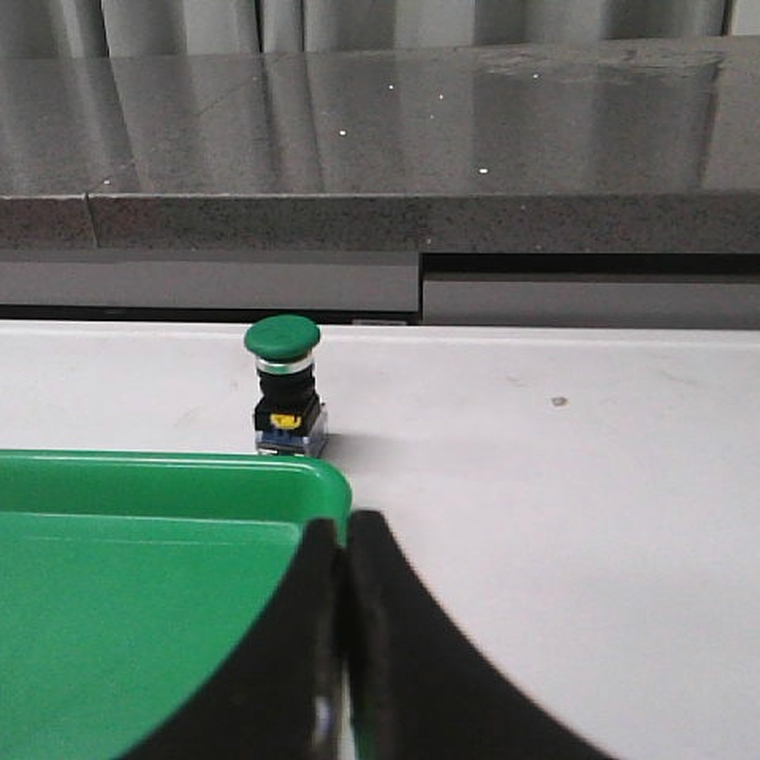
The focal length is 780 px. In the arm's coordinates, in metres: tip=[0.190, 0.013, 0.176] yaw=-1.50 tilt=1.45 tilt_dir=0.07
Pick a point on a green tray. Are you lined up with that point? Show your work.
Green tray: at (37, 602)
Spot straight below the gripper: below the picture
Offset right in the picture ≈ -0.142 m
Offset up in the picture ≈ 0.165 m
Picture right, in the arm's axes = (cos(yaw), sin(yaw)) = (cos(-1.50), sin(-1.50)) = (0.071, -0.997)
Picture up, in the arm's axes = (-sin(yaw), cos(yaw)) = (0.997, 0.071)
Move = offset right × picture right + offset up × picture up = -0.142 × (0.071, -0.997) + 0.165 × (0.997, 0.071) = (0.154, 0.153) m
Target = tip + move = (0.190, 0.013) + (0.154, 0.153) = (0.344, 0.166) m
Distance to move = √(0.154² + 0.153²) = 0.217 m
Lined up (within 0.02 m)? 0.217 ≥ 0.02, so no
